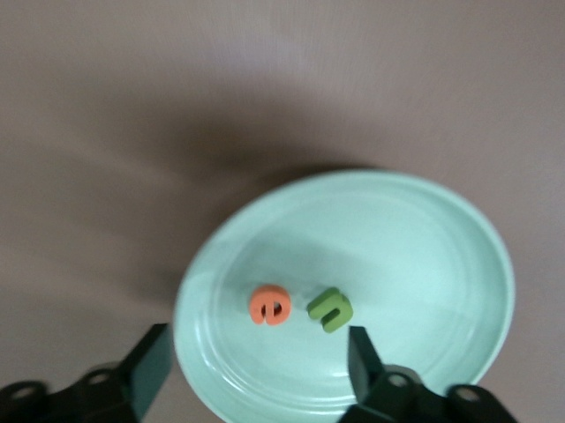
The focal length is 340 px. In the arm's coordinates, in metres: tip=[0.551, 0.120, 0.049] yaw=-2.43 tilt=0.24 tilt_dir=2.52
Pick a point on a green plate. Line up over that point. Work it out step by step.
Green plate: pixel (424, 256)
Going straight down, the gripper lands at: (261, 285)
Error right in the image ≈ 0.100 m
Error up in the image ≈ 0.014 m
Image right, in the arm's axes = (cos(yaw), sin(yaw)) = (cos(-2.43), sin(-2.43)) = (-0.757, -0.653)
Image up, in the arm's axes = (-sin(yaw), cos(yaw)) = (0.653, -0.757)
Move = error right × image right + error up × image up = 0.100 × (-0.757, -0.653) + 0.014 × (0.653, -0.757) = (-0.067, -0.076) m
Target = tip + move = (0.551, 0.120) + (-0.067, -0.076) = (0.484, 0.044) m
Distance to move = √((-0.067)² + (-0.076)²) = 0.101 m
Lined up before moving (within 0.02 m)? 0.101 ≥ 0.02, so no
